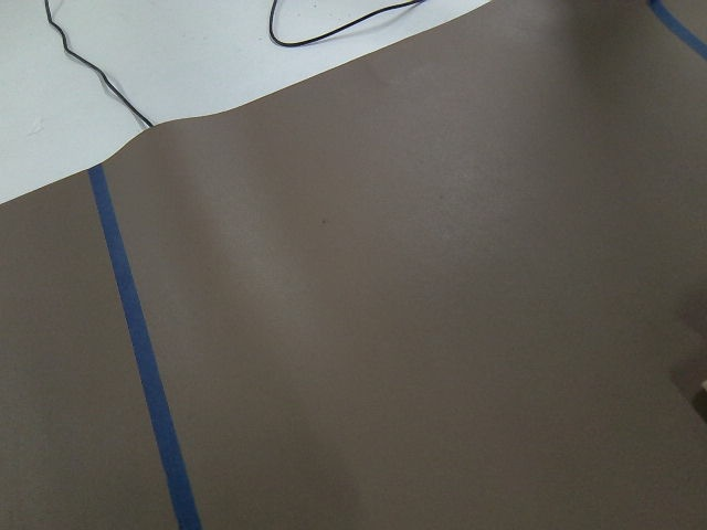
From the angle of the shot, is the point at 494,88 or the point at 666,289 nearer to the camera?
the point at 666,289

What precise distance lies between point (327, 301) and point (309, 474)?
0.290 feet

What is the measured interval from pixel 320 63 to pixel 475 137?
261 millimetres

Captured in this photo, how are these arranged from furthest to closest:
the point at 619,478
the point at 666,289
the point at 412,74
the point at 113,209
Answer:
1. the point at 412,74
2. the point at 113,209
3. the point at 666,289
4. the point at 619,478

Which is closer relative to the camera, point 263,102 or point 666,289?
point 666,289

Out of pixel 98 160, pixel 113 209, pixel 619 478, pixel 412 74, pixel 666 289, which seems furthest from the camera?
pixel 98 160

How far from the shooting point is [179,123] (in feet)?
1.160

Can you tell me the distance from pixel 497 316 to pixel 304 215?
127mm

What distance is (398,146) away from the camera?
328mm

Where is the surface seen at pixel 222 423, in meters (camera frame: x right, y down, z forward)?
(-0.066, 0.078, 0.256)

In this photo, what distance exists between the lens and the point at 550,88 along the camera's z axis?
13.26 inches

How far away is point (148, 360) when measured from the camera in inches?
10.87

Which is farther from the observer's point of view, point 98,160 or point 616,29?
point 98,160

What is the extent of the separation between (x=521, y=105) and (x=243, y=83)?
0.302m

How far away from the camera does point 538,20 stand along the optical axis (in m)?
0.368

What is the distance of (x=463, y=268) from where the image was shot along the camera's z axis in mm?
283

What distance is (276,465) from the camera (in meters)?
0.244

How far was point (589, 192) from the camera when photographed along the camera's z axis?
0.297 metres

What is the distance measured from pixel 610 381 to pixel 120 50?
580mm

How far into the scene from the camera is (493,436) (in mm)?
240

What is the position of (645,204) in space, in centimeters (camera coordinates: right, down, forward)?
(16.5, -3.6, 29.0)

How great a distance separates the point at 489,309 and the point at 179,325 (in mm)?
169

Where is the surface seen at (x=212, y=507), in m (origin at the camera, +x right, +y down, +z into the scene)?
(-0.066, 0.111, 0.238)
